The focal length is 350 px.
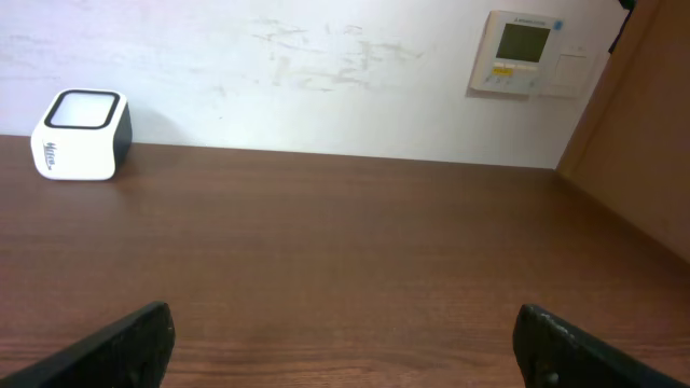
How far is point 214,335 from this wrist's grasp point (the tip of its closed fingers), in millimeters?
227

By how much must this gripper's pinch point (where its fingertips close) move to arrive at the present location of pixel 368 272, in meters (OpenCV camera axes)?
(0.028, 0.050, 0.278)

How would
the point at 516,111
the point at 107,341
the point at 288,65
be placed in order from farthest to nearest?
the point at 516,111 → the point at 288,65 → the point at 107,341

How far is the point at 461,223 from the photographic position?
487 millimetres

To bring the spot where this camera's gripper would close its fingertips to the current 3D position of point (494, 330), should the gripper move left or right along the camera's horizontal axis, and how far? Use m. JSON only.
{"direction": "right", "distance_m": 0.143}

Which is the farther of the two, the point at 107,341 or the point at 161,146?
the point at 161,146

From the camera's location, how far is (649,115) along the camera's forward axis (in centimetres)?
54.9

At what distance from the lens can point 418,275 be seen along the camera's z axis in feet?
1.240

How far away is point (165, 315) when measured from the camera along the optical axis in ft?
0.304

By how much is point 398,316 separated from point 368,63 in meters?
0.403

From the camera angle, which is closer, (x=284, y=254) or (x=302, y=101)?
(x=284, y=254)

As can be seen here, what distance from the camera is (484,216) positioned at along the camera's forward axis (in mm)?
514

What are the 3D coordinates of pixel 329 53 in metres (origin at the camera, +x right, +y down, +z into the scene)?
(-0.020, -0.219, 0.549)

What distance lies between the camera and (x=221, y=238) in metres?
0.391

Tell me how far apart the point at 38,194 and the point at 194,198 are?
17.9cm

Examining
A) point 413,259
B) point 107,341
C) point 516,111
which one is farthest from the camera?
point 516,111

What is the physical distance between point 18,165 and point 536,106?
822mm

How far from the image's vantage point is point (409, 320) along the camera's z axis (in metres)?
0.322

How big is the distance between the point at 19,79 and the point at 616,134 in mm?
959

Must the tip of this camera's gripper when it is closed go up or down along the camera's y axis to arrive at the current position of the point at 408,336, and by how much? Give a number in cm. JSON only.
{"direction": "down", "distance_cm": 9.2}

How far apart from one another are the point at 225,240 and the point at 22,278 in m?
0.176

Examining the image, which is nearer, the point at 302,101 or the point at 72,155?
the point at 72,155

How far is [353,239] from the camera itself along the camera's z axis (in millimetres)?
420

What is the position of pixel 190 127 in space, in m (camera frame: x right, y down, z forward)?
(-0.254, -0.109, 0.584)

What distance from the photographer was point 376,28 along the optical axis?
538 millimetres

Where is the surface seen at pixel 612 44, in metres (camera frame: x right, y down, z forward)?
(0.463, -0.253, 0.591)

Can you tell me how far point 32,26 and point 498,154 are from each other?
781 mm
